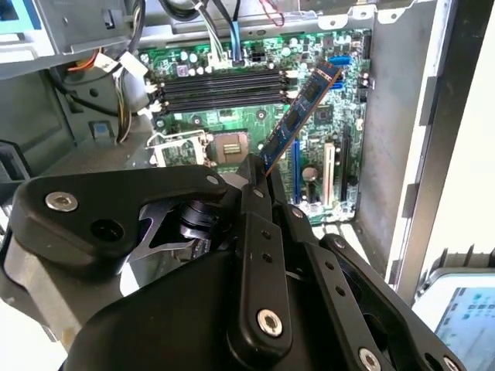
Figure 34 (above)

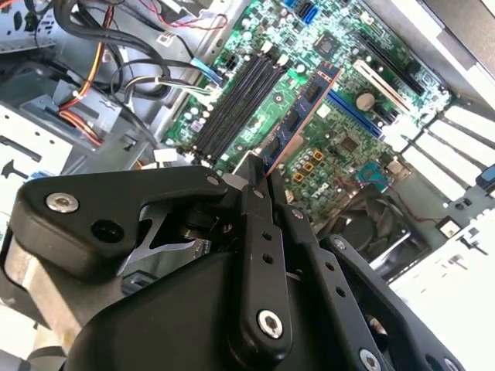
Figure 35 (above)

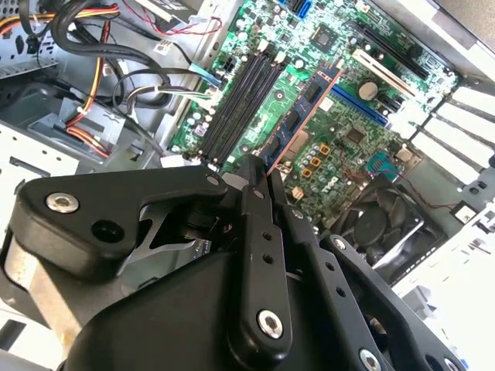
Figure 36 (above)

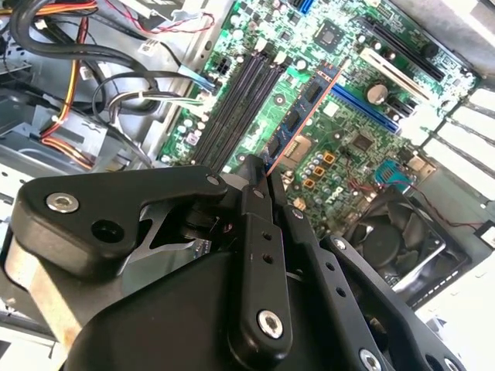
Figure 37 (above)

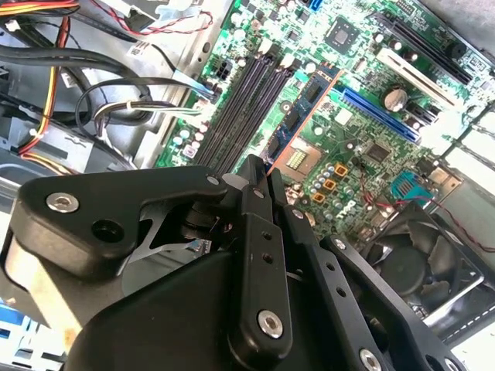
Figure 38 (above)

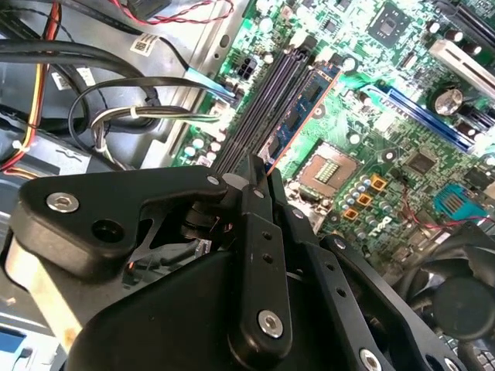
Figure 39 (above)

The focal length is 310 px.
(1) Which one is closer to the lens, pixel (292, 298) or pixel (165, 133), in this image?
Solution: pixel (292, 298)
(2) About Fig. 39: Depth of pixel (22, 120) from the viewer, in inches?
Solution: 7.4 inches
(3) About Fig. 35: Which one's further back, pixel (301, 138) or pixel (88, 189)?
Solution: pixel (301, 138)
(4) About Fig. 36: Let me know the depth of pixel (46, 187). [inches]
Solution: 2.8 inches
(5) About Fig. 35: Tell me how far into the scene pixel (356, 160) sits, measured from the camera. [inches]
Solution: 15.2 inches
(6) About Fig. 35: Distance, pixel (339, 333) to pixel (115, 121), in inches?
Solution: 13.4 inches
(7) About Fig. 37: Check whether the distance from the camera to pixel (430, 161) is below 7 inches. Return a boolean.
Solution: false
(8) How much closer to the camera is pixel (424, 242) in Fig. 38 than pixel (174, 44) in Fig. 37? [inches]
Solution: 1.7 inches
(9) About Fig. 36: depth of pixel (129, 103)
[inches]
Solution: 12.1 inches
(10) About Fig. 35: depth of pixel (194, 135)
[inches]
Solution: 14.4 inches
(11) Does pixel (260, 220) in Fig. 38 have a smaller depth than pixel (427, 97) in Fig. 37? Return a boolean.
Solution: true
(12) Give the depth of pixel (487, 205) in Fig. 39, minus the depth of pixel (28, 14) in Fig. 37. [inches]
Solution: 2.9 inches
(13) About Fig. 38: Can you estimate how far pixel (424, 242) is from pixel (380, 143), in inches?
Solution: 4.0 inches
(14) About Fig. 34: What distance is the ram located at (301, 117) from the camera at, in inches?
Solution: 5.8 inches
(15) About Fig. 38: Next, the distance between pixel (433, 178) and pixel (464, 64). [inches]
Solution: 4.1 inches
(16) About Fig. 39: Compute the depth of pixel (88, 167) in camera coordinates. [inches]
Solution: 8.4 inches
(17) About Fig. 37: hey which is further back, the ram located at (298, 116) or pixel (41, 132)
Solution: pixel (41, 132)
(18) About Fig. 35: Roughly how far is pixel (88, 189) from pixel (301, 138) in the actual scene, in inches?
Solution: 12.3 inches
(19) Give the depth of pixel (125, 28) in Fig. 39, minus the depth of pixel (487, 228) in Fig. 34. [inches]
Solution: -9.5 inches
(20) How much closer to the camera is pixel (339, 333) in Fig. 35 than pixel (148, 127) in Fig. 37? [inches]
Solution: 10.5 inches
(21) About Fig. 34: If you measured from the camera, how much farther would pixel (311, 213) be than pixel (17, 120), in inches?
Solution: 5.0 inches
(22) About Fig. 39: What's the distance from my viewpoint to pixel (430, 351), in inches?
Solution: 3.1 inches
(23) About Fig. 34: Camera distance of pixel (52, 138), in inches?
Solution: 13.5 inches
